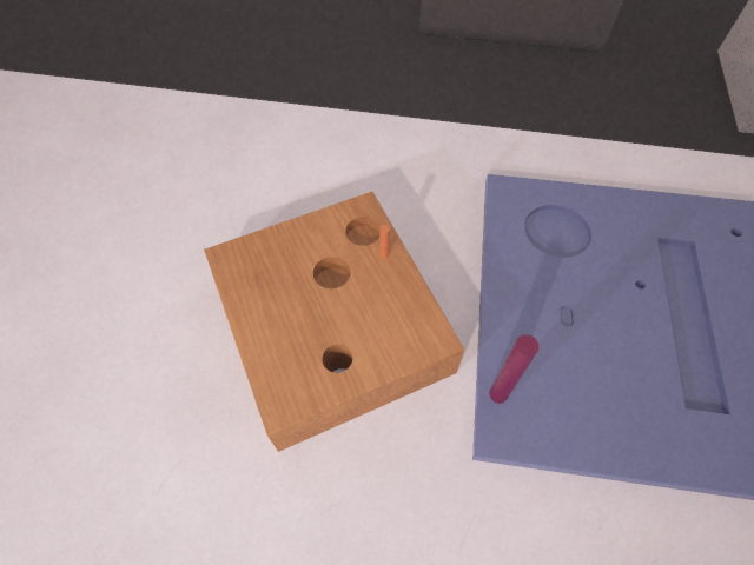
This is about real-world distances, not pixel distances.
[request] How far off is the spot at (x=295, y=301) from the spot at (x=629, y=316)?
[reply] roughly 21.1 centimetres
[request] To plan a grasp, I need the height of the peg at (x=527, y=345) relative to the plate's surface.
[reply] roughly 7.0 centimetres
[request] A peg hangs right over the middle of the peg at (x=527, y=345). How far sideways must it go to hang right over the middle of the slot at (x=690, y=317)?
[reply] roughly 13.8 centimetres
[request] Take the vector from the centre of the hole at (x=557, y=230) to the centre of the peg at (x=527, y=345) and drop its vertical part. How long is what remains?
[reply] roughly 13.2 centimetres
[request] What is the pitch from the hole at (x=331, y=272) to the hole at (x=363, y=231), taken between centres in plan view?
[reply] roughly 3.6 centimetres
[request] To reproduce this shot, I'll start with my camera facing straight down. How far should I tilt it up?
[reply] roughly 31°
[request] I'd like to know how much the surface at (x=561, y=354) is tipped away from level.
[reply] roughly 0°
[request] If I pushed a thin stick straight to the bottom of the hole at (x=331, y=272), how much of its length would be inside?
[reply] roughly 1.3 centimetres
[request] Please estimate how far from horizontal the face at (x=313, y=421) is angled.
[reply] roughly 90°
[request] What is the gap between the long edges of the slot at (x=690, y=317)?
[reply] roughly 2.5 centimetres
